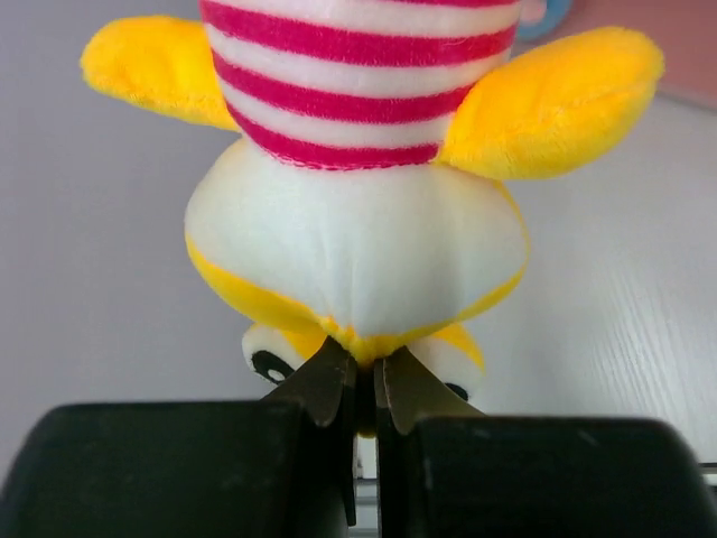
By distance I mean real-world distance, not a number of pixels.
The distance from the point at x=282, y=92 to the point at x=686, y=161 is 36cm.
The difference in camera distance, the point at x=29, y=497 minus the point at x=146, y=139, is -37cm.
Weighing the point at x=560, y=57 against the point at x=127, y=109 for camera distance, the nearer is the point at x=560, y=57.
